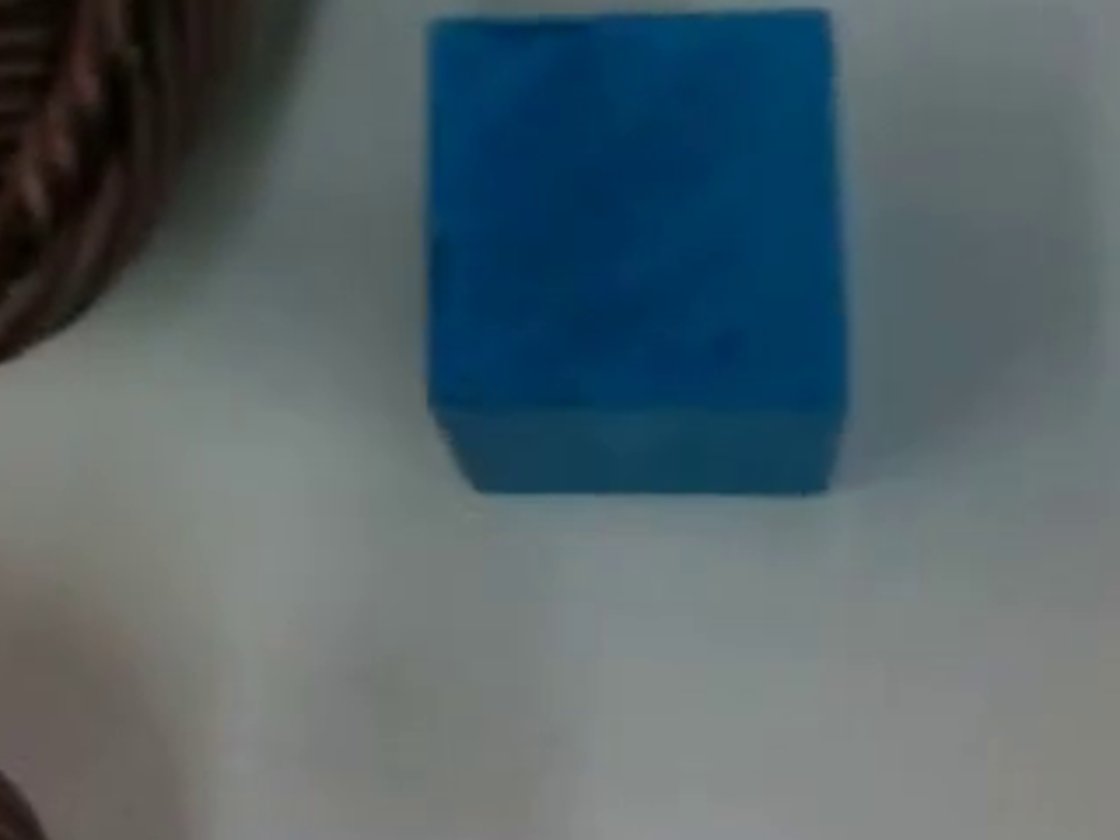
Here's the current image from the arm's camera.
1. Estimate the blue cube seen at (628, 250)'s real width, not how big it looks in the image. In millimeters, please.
~49 millimeters
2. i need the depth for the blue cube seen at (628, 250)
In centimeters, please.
~25.0 centimeters
